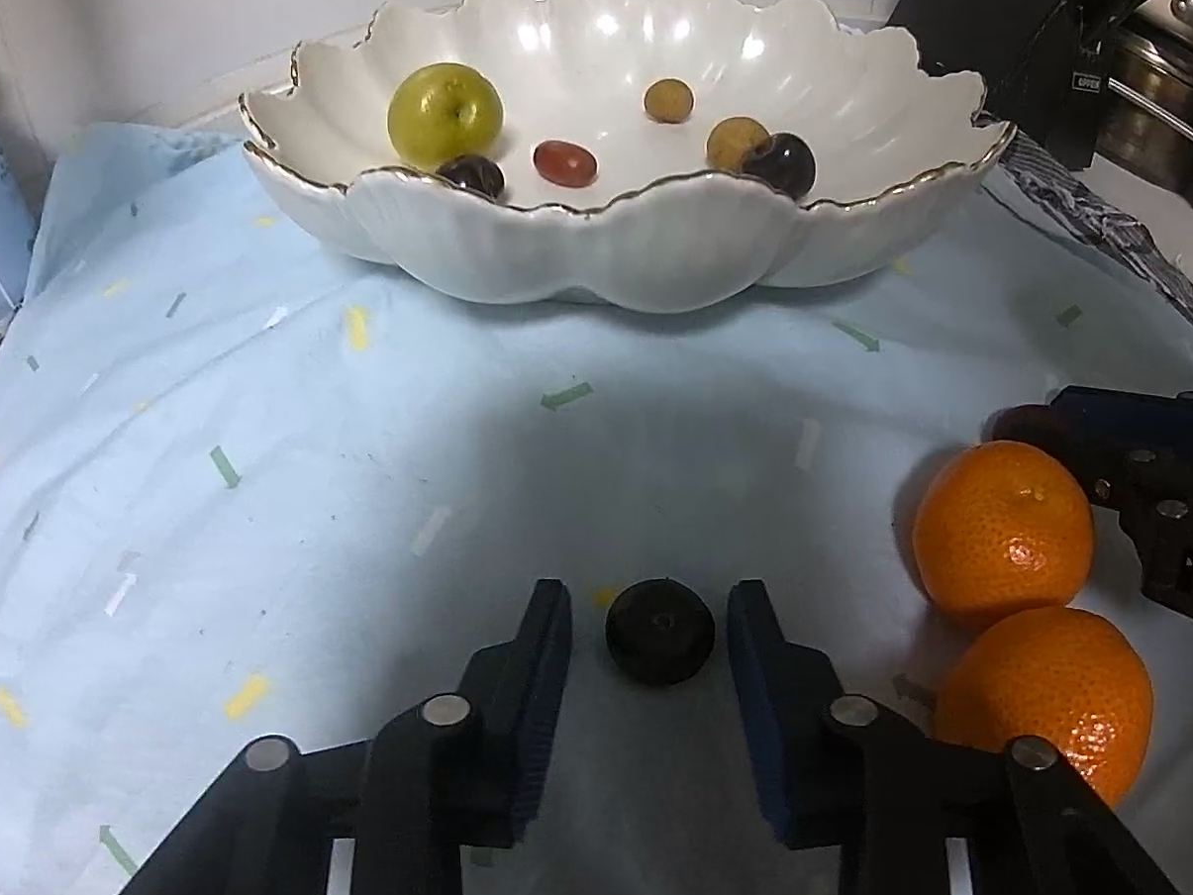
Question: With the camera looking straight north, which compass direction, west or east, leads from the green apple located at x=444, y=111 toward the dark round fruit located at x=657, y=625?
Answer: east

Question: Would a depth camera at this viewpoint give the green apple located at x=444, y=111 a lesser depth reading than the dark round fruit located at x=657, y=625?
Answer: no

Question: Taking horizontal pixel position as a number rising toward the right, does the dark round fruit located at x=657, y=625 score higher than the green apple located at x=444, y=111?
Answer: yes

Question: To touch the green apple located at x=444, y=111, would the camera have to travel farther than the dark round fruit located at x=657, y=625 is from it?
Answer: yes

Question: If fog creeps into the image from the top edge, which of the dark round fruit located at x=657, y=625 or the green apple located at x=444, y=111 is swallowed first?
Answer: the green apple

